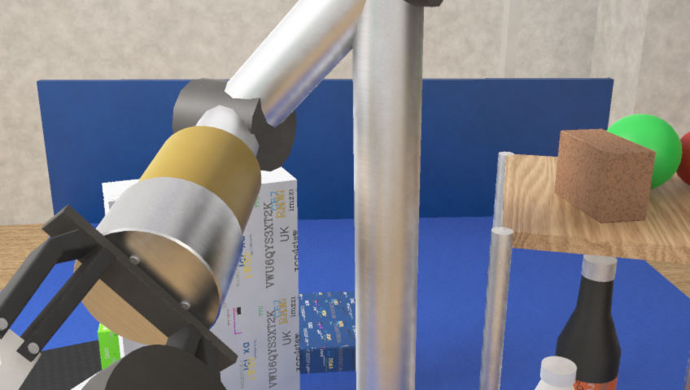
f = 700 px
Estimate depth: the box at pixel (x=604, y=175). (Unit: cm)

53 cm.

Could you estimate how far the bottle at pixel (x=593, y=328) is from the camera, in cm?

The bottle at pixel (x=593, y=328) sits about 66 cm away.

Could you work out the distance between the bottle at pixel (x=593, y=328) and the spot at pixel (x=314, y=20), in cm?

Roughly 41 cm in a straight line.

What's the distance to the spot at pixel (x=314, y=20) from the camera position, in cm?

44 cm, roughly.

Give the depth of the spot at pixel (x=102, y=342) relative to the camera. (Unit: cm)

Its depth is about 78 cm.

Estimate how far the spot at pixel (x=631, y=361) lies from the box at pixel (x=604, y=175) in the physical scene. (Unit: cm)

approx 51 cm

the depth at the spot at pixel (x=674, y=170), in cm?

Roughly 59 cm.

